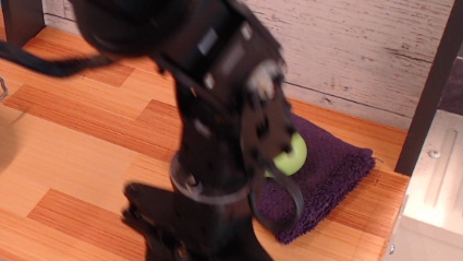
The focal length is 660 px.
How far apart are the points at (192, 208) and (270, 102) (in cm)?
7.8
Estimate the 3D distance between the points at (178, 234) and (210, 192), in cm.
4.8
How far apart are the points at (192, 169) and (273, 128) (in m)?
0.046
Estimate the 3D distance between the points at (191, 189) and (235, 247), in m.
0.053
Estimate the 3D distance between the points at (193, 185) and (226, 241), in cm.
5.0
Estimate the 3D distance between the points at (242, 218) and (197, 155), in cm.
6.5
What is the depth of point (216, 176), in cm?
30.1
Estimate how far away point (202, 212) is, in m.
0.326
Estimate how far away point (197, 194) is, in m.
0.311
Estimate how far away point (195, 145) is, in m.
0.303
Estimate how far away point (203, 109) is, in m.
0.302
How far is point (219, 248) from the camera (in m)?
0.346
